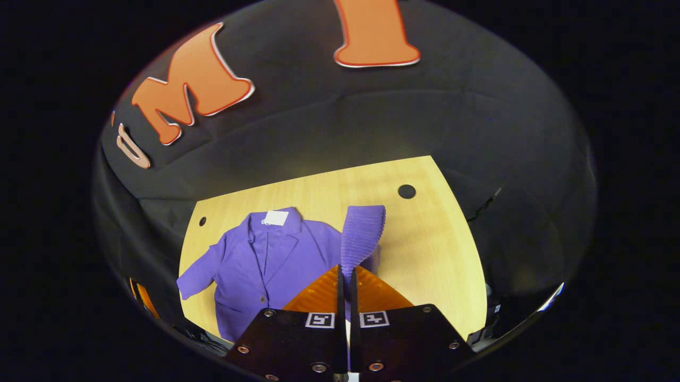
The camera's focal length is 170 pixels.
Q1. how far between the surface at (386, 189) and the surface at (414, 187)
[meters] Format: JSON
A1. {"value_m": 0.088}

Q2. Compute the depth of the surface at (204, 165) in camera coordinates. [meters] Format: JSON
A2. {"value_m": 0.411}

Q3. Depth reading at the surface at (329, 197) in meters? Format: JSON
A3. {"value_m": 0.522}

